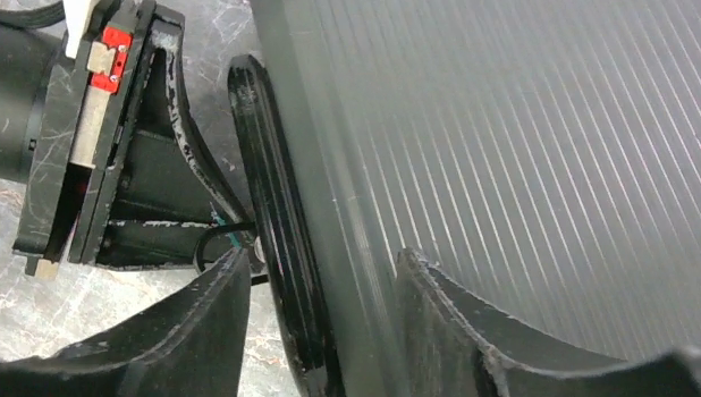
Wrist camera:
Q1. Depth to the point at [594, 0], please.
A1. 180 mm.

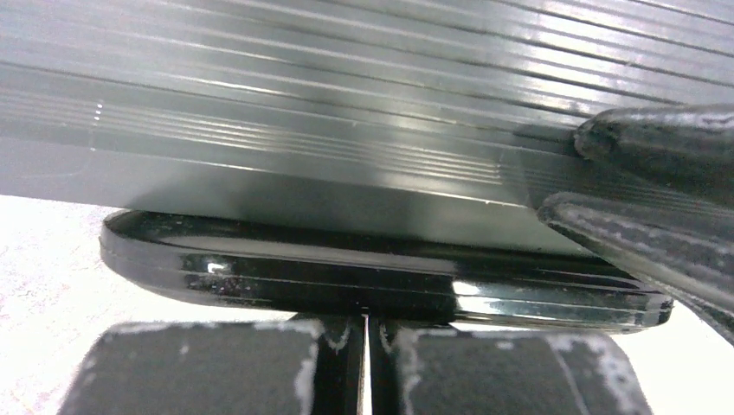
Q2. Depth to the point at [206, 29], please.
A2. 54 mm.

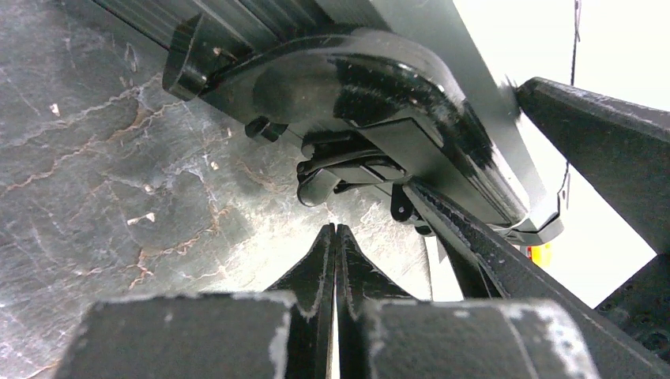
Q3. Depth to the point at [612, 361], please.
A3. 68 mm.

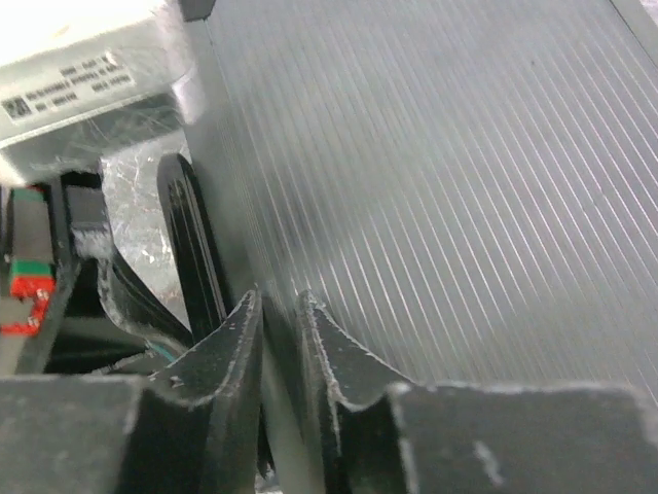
Q4. Depth to the point at [471, 270], please.
A4. 164 mm.

